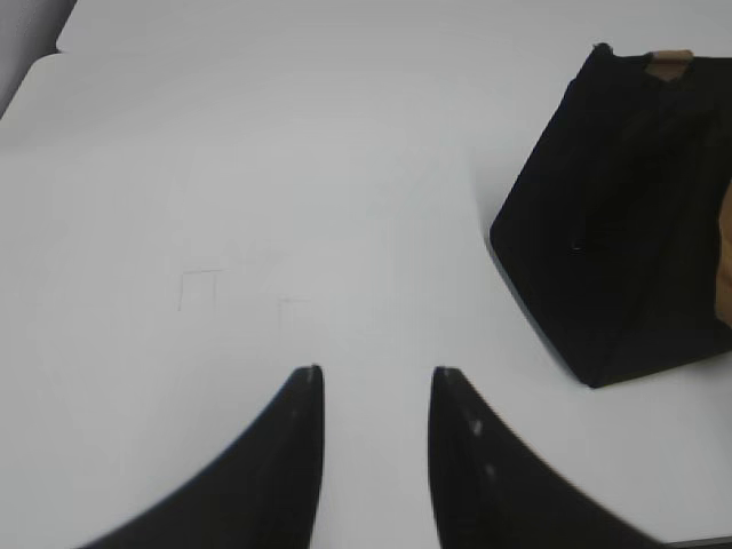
### Using depth, how far is pixel column 78, row 320 from pixel column 122, row 42 in mm? Just the number.
391

### is the bag at column 618, row 229 further away than 470 mm from cam
no

### I need to know which of pixel column 450, row 216 and pixel column 87, row 372 is farther from the camera.
pixel column 450, row 216

### What's the depth of pixel column 122, row 42 in this frame in mm? Just the number.
631

### What's the depth of pixel column 78, row 320 in this frame in mm? Just the number.
373

### Between the bag at column 618, row 229 and pixel column 57, row 382, what's the distance in mm? Just the number.
336

### Does pixel column 589, row 243 or pixel column 277, row 94 sit farther from the camera?
pixel column 277, row 94

### What's the range from the camera to pixel column 57, row 382 in mm? Just the number.
342

